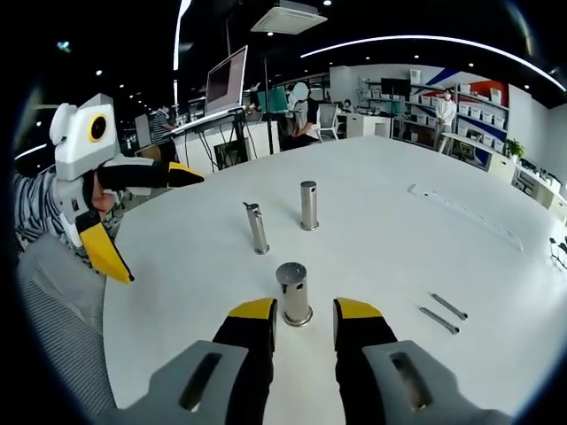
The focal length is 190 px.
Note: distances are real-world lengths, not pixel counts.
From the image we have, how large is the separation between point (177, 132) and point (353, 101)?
6015 mm

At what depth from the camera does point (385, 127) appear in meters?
3.247

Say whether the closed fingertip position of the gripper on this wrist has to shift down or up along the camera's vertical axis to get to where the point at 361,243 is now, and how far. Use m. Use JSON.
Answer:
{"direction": "up", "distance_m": 0.028}

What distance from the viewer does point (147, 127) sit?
3079mm

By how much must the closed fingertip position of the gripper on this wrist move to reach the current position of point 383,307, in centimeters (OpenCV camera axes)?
(7.8, 2.3, 2.0)

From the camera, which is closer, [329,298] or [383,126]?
[329,298]

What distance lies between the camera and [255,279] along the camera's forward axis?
0.188m

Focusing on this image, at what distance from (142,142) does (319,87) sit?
5323 millimetres

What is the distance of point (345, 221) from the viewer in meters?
0.263

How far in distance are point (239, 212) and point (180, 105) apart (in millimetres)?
4854

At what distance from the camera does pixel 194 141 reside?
1632mm

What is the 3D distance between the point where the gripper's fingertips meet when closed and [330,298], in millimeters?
49

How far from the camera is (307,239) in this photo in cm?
23.7

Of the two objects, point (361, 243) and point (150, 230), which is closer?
point (361, 243)

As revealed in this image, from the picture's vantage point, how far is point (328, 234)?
0.799 feet

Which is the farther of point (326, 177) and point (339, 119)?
point (339, 119)

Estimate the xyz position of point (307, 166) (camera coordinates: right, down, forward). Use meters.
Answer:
(0.034, -0.130, 0.475)

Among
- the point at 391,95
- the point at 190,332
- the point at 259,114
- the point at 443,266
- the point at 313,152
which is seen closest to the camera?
the point at 190,332

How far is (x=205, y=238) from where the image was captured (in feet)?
0.821

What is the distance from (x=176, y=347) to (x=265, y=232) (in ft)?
0.606

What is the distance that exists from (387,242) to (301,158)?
0.396 m

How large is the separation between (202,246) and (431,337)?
0.949 ft

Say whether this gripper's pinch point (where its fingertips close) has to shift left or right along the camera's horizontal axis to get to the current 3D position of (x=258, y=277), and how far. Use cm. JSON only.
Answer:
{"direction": "left", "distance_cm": 4.3}

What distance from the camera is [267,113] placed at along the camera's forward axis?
162.3cm

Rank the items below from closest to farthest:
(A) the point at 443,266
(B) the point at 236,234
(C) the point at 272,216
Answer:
(A) the point at 443,266 < (B) the point at 236,234 < (C) the point at 272,216

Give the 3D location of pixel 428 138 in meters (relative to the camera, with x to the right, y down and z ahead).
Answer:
(3.560, -2.089, 3.740)

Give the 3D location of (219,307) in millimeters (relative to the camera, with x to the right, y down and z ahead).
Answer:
(-73, 89, 157)
